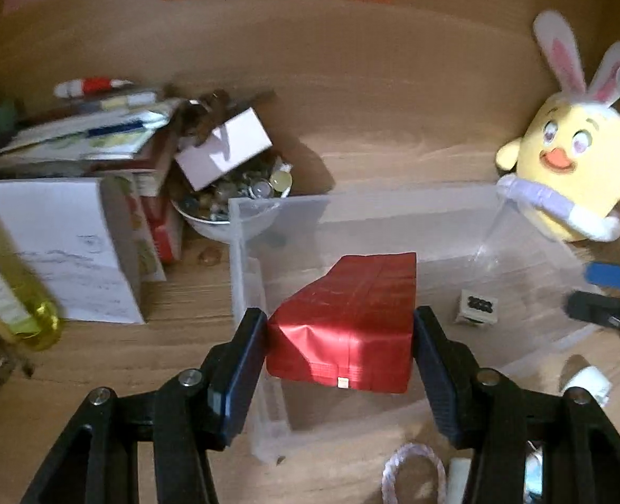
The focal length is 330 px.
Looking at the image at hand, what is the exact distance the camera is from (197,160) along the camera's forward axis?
0.23 metres

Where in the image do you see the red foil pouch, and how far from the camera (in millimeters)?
[351,319], 103 millimeters

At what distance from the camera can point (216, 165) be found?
23.8 cm

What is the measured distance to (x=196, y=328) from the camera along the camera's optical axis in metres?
0.23

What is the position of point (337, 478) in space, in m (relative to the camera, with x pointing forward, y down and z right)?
(0.164, 0.140, 0.013)

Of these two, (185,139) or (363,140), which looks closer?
(185,139)

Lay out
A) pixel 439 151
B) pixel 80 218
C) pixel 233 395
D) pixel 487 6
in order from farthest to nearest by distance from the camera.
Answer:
pixel 439 151, pixel 487 6, pixel 80 218, pixel 233 395

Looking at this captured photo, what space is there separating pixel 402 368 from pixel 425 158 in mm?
321

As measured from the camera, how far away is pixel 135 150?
0.17 metres

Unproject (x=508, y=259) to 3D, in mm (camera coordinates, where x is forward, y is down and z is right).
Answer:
(282, 10, 197)

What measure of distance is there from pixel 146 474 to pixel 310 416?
4.70 inches

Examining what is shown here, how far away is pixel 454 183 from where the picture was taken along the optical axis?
1.275 feet

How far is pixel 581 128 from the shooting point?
0.23 m

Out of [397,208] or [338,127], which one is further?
[338,127]

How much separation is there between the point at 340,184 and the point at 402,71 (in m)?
0.14

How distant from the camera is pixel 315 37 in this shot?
24.4cm

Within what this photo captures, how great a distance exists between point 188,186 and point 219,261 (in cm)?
7.2

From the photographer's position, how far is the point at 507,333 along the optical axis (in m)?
0.23
